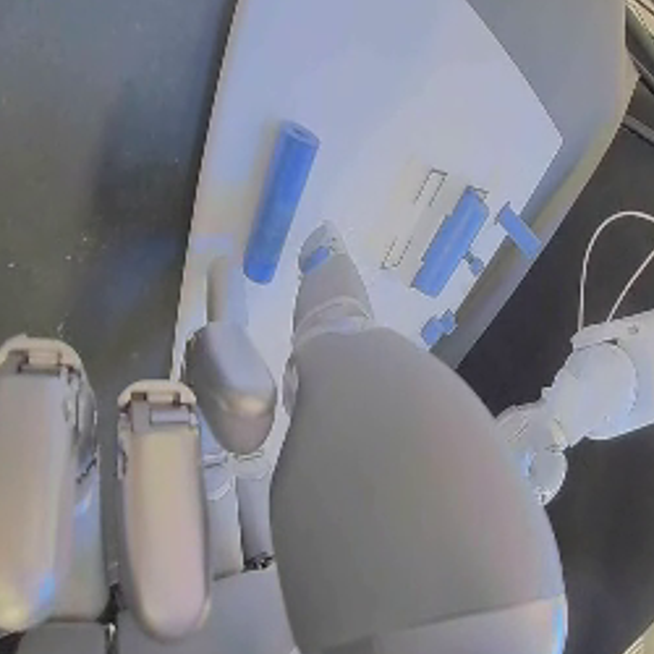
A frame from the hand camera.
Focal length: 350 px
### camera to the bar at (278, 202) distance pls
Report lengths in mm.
Approx. 119 millimetres.

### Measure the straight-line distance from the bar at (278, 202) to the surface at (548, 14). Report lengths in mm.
Approx. 213 millimetres.

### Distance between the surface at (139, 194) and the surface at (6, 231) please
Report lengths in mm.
Approx. 43 millimetres.

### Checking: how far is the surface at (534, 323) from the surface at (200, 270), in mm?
Approx. 856 millimetres.

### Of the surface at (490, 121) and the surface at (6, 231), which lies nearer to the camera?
The surface at (6, 231).

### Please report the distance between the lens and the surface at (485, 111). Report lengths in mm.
Approx. 192 millimetres.

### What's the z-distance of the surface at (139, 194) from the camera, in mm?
Approx. 101 millimetres.

